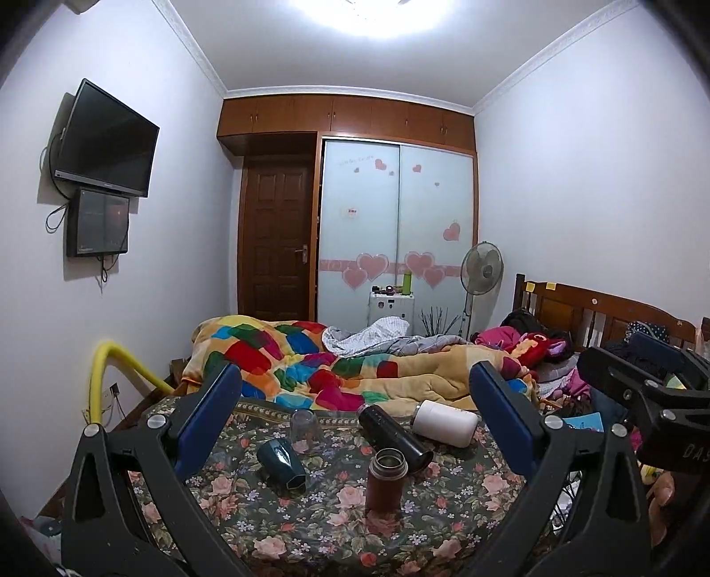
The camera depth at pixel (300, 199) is 284cm.
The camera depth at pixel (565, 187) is 120cm.
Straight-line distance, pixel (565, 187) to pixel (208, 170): 278cm.
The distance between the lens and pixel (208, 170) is 206cm.
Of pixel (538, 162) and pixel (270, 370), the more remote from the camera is pixel (538, 162).
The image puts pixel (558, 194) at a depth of 128cm.
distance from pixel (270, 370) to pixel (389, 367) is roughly 45cm
